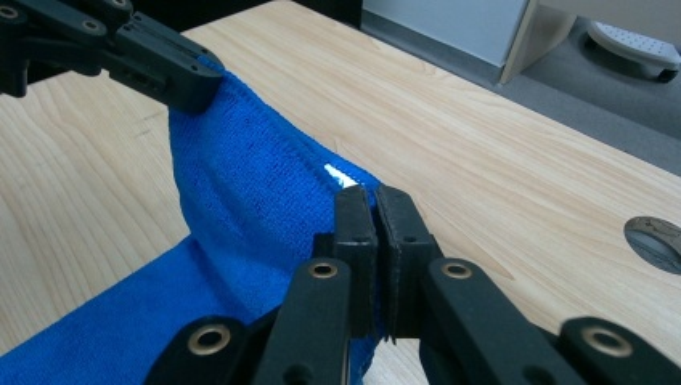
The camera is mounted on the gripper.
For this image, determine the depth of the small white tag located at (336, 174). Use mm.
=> 112 mm
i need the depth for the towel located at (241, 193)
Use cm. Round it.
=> 14 cm
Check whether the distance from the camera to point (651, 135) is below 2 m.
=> yes
